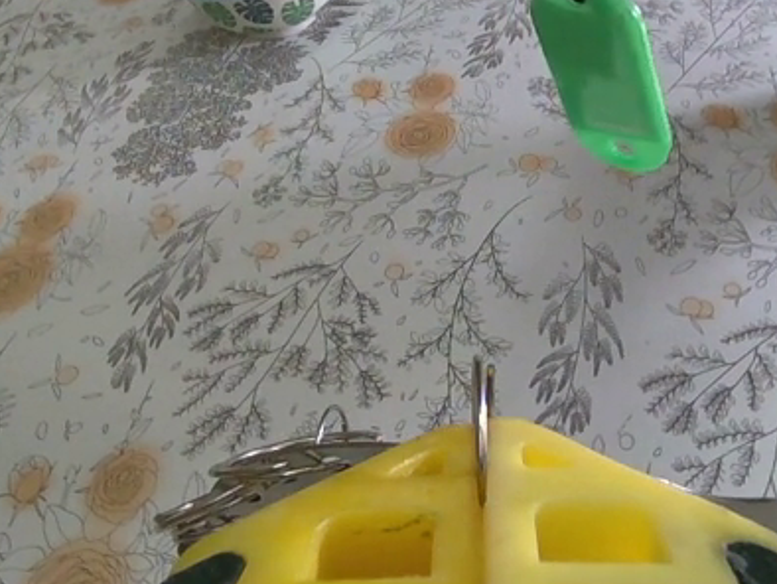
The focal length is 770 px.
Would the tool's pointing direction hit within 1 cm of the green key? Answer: no
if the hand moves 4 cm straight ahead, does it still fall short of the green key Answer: yes
